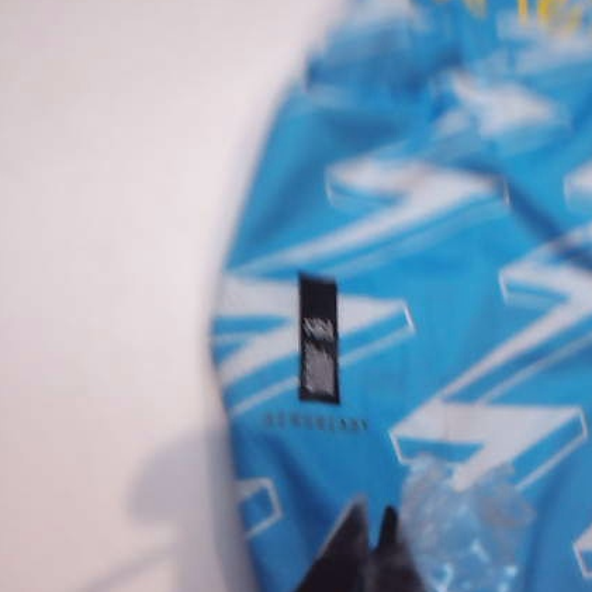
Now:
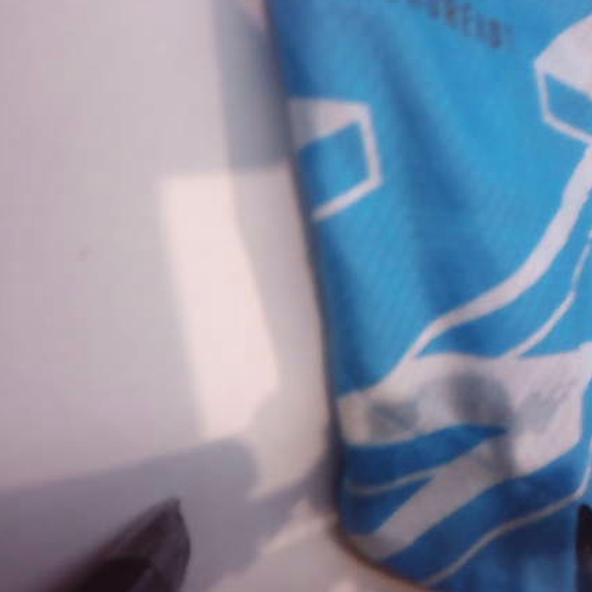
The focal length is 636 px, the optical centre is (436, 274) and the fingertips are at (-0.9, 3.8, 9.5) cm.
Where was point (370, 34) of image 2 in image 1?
[270, 444]
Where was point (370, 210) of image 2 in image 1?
[275, 530]
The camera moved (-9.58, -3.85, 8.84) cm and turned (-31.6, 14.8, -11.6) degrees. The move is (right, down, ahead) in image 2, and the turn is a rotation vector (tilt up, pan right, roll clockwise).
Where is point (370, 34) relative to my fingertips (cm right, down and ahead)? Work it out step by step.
Match in image 1: (270, 444)
Lens distortion: small
Without the rotation = (270, 444) rotated by (31.6, -14.8, 11.6) degrees = (70, 21)
Shift in x = 70 − 370 = -300 px
Pixels from centre = 70 − 436 = -366 px
Depth = (focal length × move right − pixels from centre × move ahead) / shift = (636 × (-9.58) − (-366) × 8.84) / (-300) = (-6092.88 − (-3235.44)) / (-300) = -2857.44 / (-300) = 9.5 cm
Right of the camera = (x − centre x) × depth / focal length = (370 − 436) × 9.5 / 636 = -1.0 cm
Down from the camera = (y − centre y) × depth / focal length = (34 − 274) × 9.5 / 636 = -3.6 cm
From the fingertips = (right, down, depth) − fingertips = (-1.0, -3.6, 9.5) − (-0.9, 3.8, 9.5) = (-0.1, -7.4, 0.0) cm
Between the fingers? no
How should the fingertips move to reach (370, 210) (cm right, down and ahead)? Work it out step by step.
Match in image 1: (275, 530)
Lens distortion: small
Without the rotation = (275, 530) rotated by (31.6, -14.8, 11.6) degrees = (78, 116)
Shift in x = 78 − 370 = -292 px
Pixels from centre = 78 − 436 = -358 px
Depth = (focal length × move right − pixels from centre × move ahead) / shift = (636 × (-9.58) − (-358) × 8.84) / (-292) = (-6092.88 − (-3164.72)) / (-292) = -2928.16 / (-292) = 10.0 cm
Right of the camera = (x − centre x) × depth / focal length = (370 − 436) × 10.0 / 636 = -1.0 cm
Down from the camera = (y − centre y) × depth / focal length = (210 − 274) × 10.0 / 636 = -1.0 cm
From the fingertips = (right, down, depth) − fingertips = (-1.0, -1.0, 10.0) − (-0.9, 3.8, 9.5) = (-0.1, -4.8, 0.5) cm
Between the fingers? no
